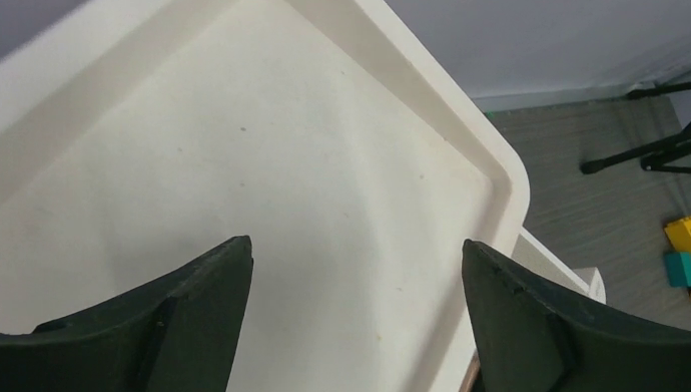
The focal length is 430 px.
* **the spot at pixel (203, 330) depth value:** 0.10 m
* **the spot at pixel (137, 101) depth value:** 0.16 m
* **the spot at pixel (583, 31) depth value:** 0.46 m
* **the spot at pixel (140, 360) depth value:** 0.08 m
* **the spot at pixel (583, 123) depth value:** 0.65 m
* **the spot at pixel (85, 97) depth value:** 0.14 m
